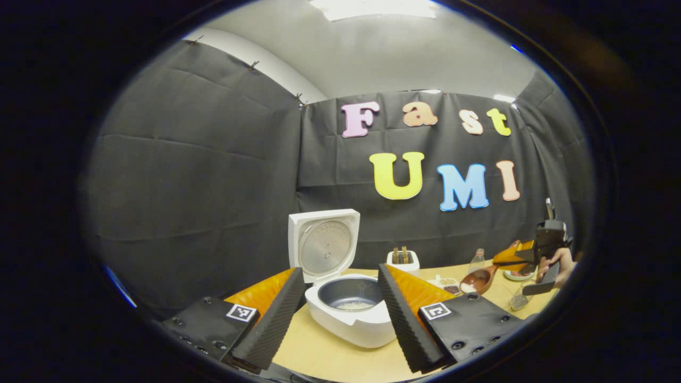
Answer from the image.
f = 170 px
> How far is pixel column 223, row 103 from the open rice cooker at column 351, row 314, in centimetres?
119.1 cm
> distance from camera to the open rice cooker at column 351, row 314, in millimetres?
350 mm
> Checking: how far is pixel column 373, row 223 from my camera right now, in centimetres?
103.2 cm
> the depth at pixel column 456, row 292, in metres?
0.458 m
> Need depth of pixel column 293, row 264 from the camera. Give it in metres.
0.452 m
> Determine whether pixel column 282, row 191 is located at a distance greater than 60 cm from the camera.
Yep
